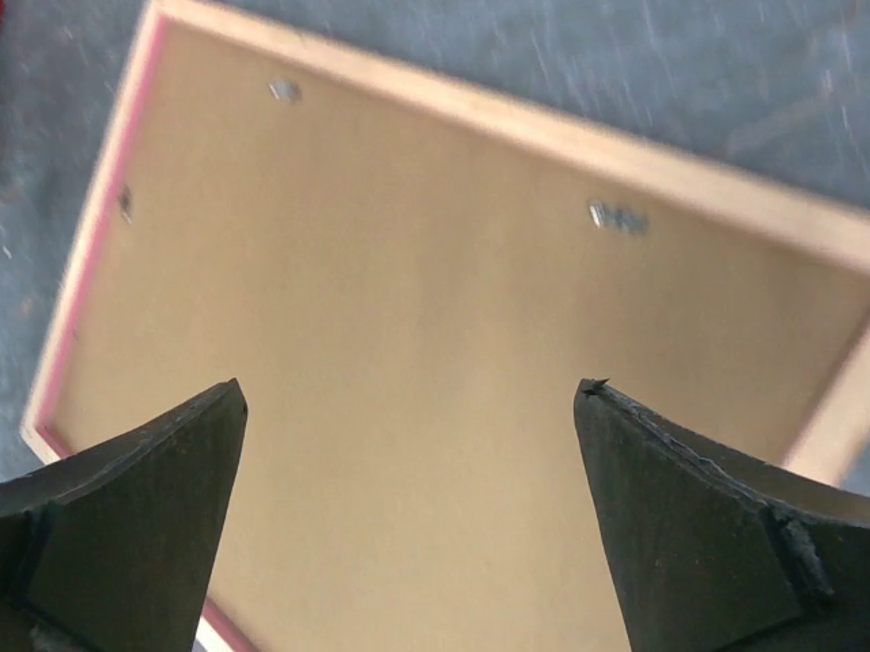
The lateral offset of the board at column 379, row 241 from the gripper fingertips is 1.6 cm left.
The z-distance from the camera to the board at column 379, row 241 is 30.1 cm.
